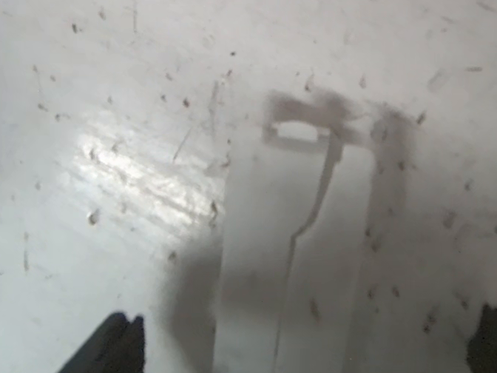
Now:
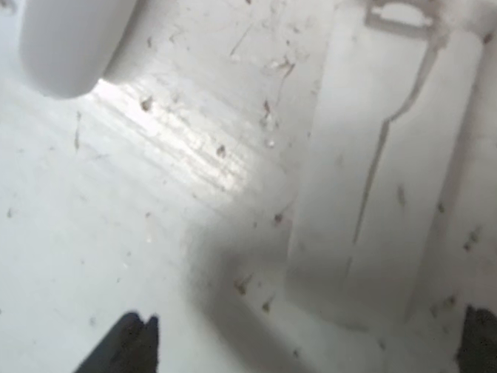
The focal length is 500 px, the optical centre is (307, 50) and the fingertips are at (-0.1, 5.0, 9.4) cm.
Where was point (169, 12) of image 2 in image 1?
[110, 123]
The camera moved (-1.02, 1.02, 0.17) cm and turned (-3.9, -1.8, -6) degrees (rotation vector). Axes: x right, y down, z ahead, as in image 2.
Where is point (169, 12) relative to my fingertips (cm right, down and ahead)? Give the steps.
Same point in image 1: (110, 123)
Lens distortion: small, but non-square pixels can throw off triangulation
Estimated depth ~ 10.5 cm
Right of the camera = (x - centre x) * depth / focal length = (169 - 307) * 10.5 / 500 = -2.9 cm
Down from the camera = (y - centre y) * depth / focal length = (12 - 50) * 10.5 / 500 = -0.8 cm
From the fingertips = (right, down, depth) - fingertips = (-2.9, -0.8, 10.5) - (-0.1, 5.0, 9.4) = (-2.8, -5.8, 1.1) cm
Between the fingers? no
